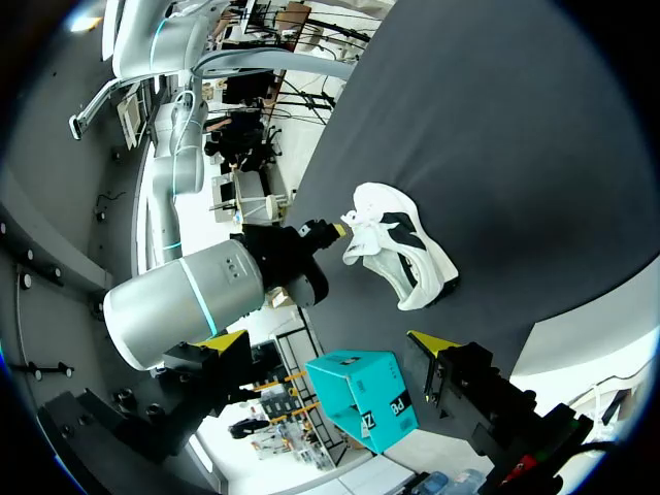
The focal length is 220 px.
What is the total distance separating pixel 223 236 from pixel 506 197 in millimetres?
3779

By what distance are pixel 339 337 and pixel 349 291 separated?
0.251 meters

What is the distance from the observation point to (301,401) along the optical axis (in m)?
2.411

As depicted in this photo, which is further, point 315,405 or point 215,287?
point 315,405

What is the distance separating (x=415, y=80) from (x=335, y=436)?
4.366 meters

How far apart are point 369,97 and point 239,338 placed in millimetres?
536

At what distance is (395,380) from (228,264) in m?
0.534

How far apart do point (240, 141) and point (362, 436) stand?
3.677 m

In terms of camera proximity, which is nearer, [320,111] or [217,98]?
[320,111]

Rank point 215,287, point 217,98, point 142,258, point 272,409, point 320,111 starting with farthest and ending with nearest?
1. point 217,98
2. point 142,258
3. point 272,409
4. point 320,111
5. point 215,287

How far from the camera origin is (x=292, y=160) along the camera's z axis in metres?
2.810

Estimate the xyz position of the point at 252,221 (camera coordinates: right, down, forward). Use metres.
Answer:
(-1.184, -0.487, 3.222)

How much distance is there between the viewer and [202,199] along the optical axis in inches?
137.43

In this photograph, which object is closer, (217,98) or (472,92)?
(472,92)

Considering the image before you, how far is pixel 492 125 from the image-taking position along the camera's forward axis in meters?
0.213

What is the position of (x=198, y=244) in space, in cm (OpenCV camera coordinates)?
(-215.8, -12.7, 316.7)

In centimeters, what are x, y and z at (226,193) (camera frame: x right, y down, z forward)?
(-173.3, -100.6, 332.4)

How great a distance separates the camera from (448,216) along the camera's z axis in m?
0.335

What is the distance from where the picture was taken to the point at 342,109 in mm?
507

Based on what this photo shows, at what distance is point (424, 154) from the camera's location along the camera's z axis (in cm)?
34.4

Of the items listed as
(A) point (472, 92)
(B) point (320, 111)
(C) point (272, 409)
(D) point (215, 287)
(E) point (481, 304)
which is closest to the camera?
(D) point (215, 287)

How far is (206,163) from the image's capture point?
3.757 meters

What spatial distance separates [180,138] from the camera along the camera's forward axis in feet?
1.637
